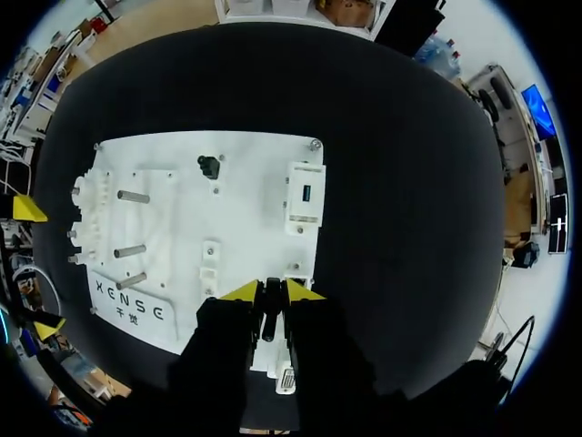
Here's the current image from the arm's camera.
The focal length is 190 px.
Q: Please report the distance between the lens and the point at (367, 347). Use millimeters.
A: Approx. 171 mm
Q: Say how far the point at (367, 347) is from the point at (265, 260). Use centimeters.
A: Approx. 16.6 cm
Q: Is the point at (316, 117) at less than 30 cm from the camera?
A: Yep
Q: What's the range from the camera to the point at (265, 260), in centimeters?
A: Approx. 16.6 cm
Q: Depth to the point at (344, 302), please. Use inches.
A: Approx. 6.8 in
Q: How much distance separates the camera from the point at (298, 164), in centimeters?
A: Approx. 15.1 cm
